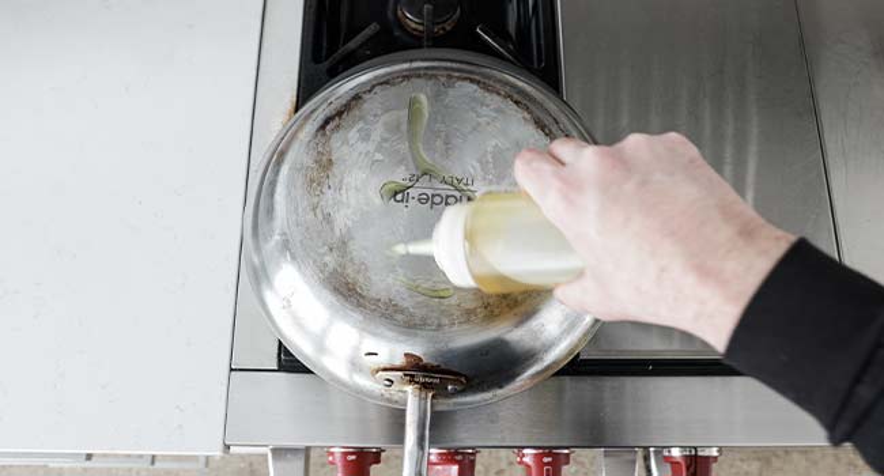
[INFO] 3D distance between the bottle cap at 453,245 and the white squeeze bottle at 499,245 (inches): 1.3
[INFO] the white squeeze bottle est. width (inches): 2.8
[INFO] the white squeeze bottle depth (inches): 35.3
